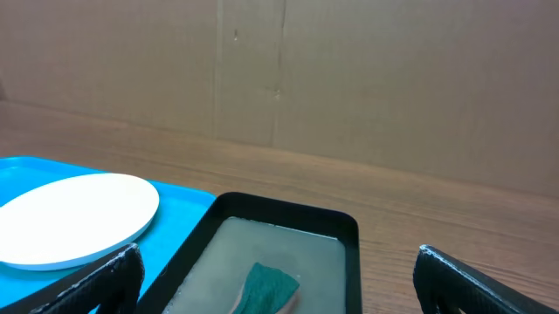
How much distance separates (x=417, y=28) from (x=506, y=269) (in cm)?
40.2

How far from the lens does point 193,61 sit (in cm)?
63.0

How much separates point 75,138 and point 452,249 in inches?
29.17

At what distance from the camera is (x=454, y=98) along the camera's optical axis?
52.8 cm

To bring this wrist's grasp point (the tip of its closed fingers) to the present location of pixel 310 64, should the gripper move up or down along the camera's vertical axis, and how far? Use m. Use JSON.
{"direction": "up", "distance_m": 0.218}

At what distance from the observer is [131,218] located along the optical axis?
37.4 cm

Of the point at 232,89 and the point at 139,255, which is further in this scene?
the point at 232,89

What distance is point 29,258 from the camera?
0.991 ft

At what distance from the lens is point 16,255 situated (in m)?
0.308

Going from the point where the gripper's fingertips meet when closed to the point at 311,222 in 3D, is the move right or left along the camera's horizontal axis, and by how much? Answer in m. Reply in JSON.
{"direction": "right", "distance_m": 0.047}

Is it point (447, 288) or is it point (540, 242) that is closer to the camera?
point (447, 288)

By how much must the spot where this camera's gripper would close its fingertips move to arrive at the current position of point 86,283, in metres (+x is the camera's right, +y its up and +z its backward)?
(-0.046, 0.004, 0.026)

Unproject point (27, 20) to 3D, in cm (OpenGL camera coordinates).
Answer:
(-62.2, 33.8, -70.1)

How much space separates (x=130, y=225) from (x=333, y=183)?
337 mm

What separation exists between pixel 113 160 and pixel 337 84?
1.519 ft

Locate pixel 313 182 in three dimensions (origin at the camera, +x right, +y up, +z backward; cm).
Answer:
(6.7, -5.0, -52.3)

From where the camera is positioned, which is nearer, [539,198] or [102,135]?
[539,198]

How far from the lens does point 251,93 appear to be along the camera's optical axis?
0.623 metres

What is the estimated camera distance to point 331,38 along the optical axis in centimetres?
54.4

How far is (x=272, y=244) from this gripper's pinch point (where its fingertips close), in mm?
281

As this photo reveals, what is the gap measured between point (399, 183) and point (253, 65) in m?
0.380

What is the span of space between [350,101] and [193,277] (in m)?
0.436

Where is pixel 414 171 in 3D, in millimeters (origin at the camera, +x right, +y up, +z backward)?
(290, -33, -595)

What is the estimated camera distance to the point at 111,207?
396 millimetres

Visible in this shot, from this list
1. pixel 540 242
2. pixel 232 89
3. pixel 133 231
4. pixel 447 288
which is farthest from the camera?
pixel 232 89

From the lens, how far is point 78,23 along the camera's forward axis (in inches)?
26.32

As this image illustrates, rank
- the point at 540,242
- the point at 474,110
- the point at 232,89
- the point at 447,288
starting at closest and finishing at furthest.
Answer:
the point at 447,288 < the point at 540,242 < the point at 474,110 < the point at 232,89
